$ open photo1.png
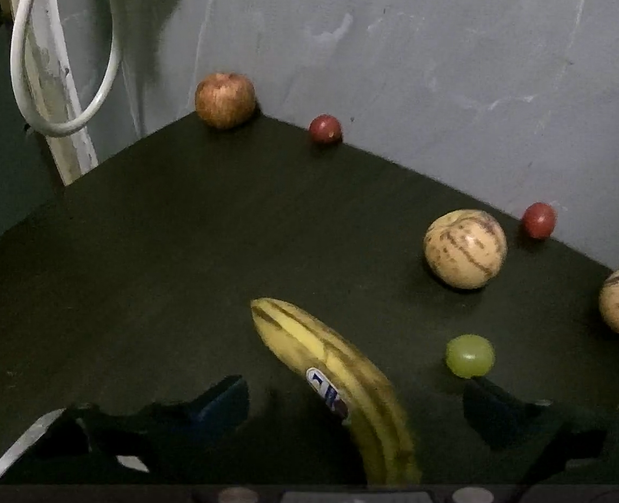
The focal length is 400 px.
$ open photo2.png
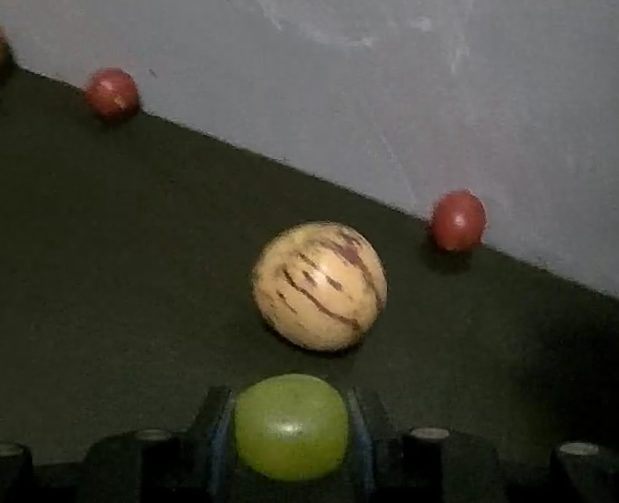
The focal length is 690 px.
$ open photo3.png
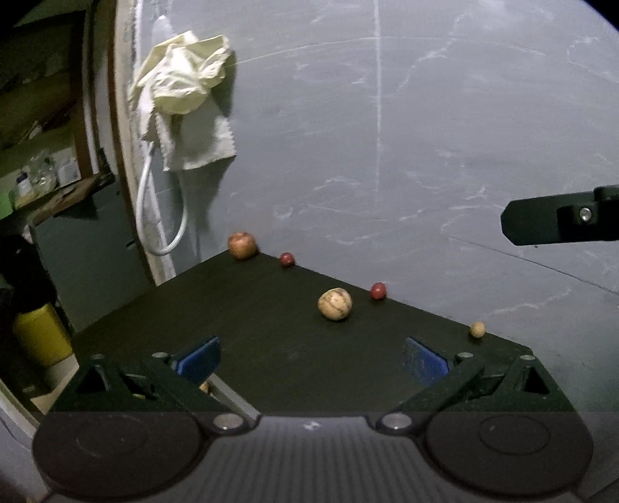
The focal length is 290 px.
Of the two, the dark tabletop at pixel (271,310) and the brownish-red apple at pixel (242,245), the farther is the brownish-red apple.
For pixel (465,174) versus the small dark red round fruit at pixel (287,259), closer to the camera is pixel (465,174).
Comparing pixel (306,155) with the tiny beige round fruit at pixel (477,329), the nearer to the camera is the tiny beige round fruit at pixel (477,329).
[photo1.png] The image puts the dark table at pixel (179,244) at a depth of 290 mm.
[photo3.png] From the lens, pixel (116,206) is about 952 mm away.
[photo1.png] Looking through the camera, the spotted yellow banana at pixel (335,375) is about 177 mm away.
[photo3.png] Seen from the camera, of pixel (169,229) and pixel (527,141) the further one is pixel (169,229).
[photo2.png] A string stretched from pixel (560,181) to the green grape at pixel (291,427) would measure 226 mm.
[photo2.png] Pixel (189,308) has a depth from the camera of 298 mm.
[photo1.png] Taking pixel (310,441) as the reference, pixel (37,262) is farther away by 94 mm.
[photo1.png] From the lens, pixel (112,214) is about 318 mm away.
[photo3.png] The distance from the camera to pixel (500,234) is 351 mm.
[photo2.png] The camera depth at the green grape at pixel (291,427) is 144 mm.
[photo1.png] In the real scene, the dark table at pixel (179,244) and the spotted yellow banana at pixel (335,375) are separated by 169 mm, point to point.
